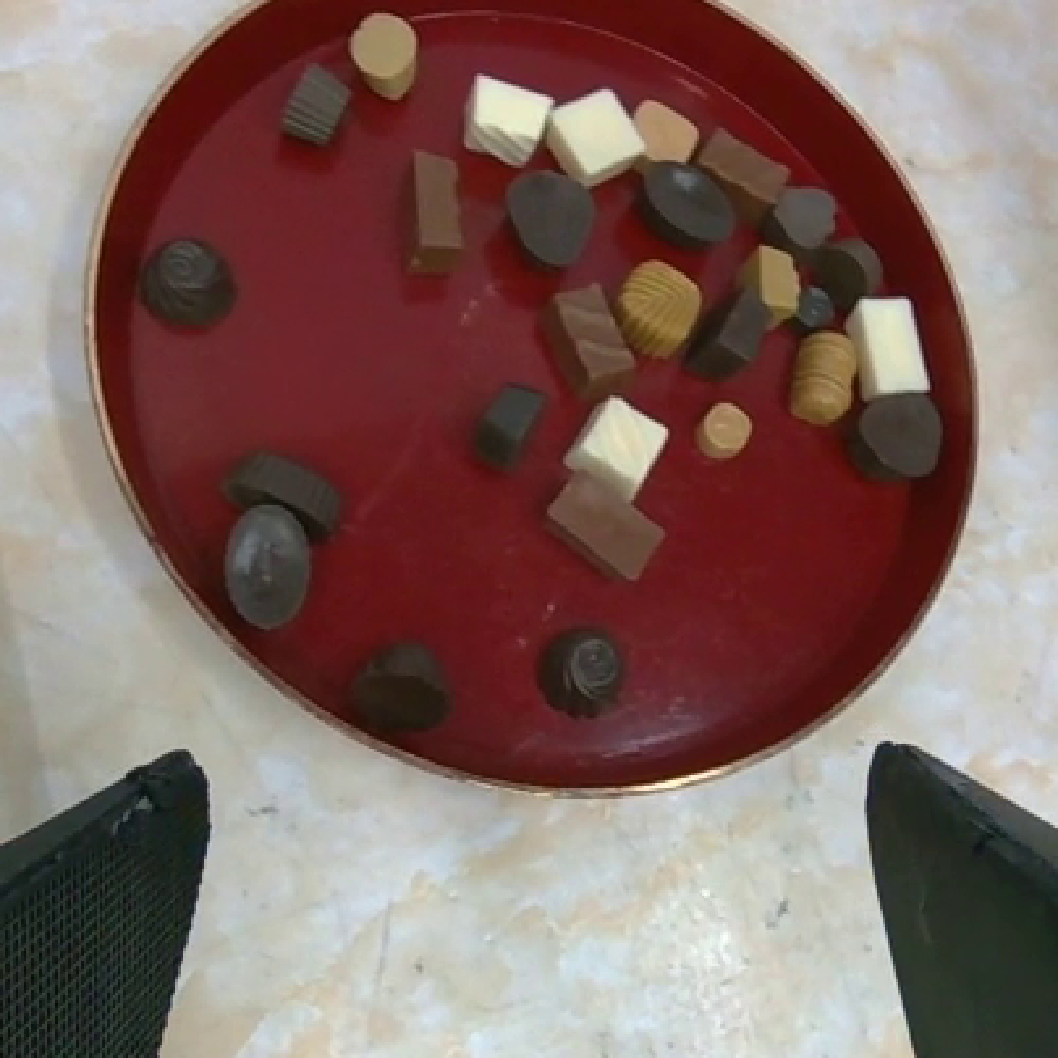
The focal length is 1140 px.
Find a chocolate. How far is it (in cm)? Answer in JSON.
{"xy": [182, 276], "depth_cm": 35.0}
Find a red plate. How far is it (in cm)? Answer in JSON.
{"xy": [352, 365], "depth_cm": 37.6}
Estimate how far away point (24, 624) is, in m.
0.336
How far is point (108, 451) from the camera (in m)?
0.325
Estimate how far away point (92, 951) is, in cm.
11.0
